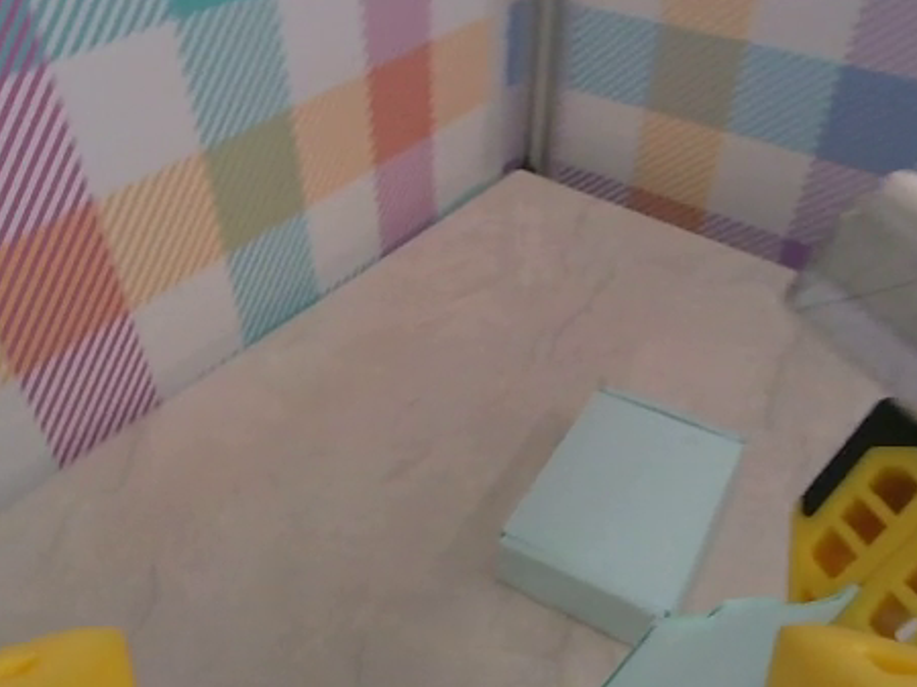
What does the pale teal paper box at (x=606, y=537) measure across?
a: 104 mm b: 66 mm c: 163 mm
a
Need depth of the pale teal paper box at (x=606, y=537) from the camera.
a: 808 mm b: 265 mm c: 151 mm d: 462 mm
d
